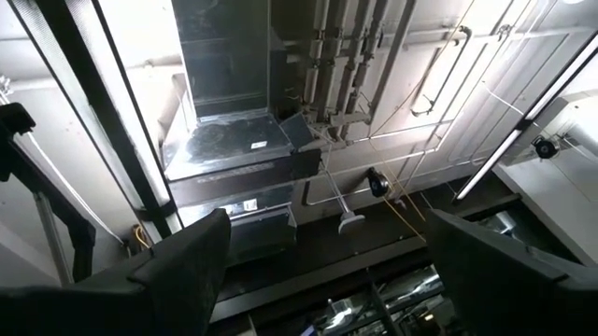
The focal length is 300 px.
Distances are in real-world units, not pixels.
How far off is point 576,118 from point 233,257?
4368 mm

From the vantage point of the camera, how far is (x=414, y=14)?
2.120 m

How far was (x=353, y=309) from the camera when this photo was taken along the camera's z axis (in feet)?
11.351

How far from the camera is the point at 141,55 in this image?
1743 mm

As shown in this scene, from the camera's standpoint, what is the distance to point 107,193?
264.5 cm

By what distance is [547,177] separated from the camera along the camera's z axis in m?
4.067

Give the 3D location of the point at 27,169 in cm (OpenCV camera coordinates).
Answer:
(-61.6, 0.2, 66.3)

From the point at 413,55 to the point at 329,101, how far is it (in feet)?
2.527

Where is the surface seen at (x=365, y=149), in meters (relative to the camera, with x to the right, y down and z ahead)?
(0.654, -0.198, 3.232)

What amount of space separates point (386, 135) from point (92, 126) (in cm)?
262.1

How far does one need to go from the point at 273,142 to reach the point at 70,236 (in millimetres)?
1455

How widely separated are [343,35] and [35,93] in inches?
76.40

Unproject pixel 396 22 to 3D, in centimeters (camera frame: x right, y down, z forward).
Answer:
(64.8, -102.5, 211.5)

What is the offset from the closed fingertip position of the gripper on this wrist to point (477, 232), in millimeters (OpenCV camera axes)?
(38, -1, -26)

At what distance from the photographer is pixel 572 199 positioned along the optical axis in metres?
3.793

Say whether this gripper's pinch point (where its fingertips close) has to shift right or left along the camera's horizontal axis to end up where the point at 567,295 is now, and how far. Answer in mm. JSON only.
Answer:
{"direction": "right", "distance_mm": 38}

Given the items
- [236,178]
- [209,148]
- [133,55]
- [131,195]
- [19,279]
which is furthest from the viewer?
[19,279]

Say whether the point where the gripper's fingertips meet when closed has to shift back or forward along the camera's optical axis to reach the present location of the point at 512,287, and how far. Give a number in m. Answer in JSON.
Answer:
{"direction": "back", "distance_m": 0.041}

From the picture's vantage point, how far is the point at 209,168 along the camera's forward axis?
7.284 feet

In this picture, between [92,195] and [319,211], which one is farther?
[319,211]

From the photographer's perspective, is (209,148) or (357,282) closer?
(209,148)

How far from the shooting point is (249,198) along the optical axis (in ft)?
8.968

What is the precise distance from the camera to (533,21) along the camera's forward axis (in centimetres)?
257.8

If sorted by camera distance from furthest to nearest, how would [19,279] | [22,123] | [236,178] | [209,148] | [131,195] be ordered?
1. [19,279]
2. [236,178]
3. [209,148]
4. [131,195]
5. [22,123]

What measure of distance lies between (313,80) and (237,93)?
75.1 centimetres

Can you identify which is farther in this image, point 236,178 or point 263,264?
point 263,264

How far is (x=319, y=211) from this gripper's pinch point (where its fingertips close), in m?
3.771
